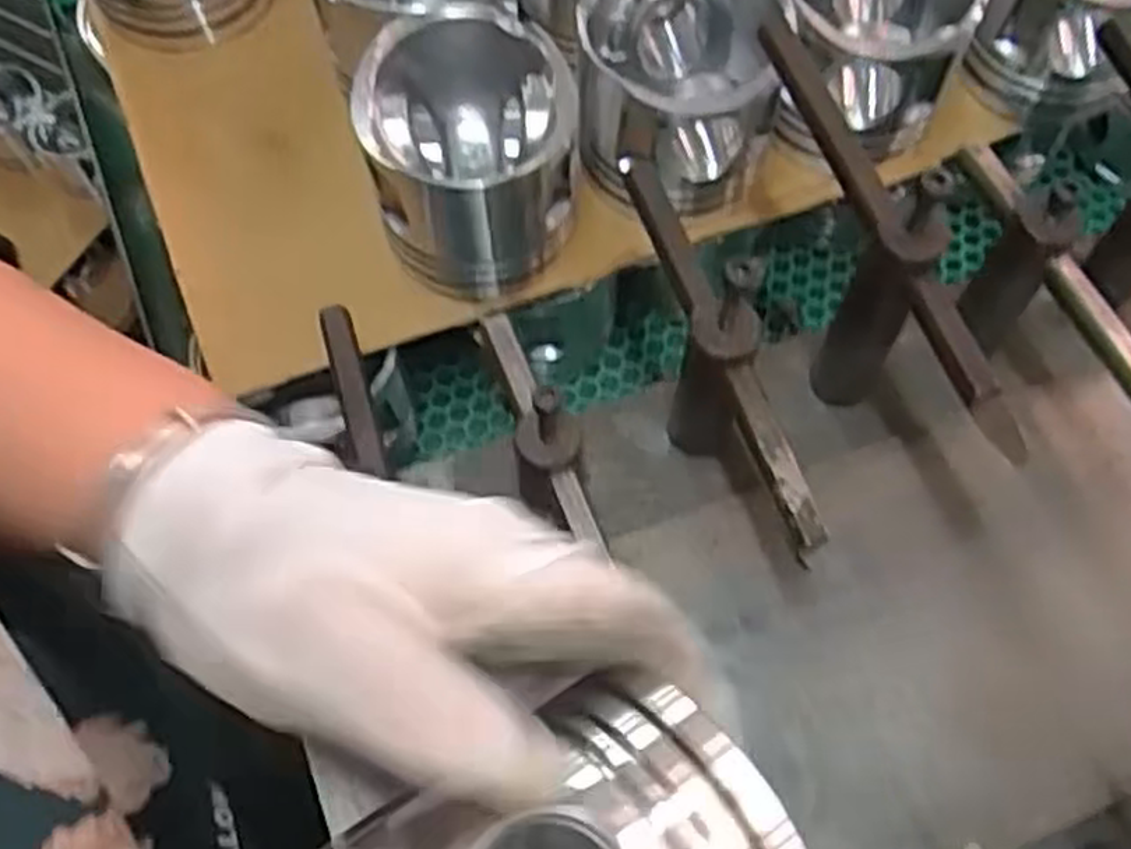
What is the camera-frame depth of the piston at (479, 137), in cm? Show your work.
Edges: (466, 7), (466, 302)
Actual size across the view ≈ 12.1 cm
Size in pixels = 302 − 7 = 295 px
Focal length ≈ 1010 px
Depth = focal length × actual size / size in pixels = 1010 × 12.1 / 295 = 41.4 cm
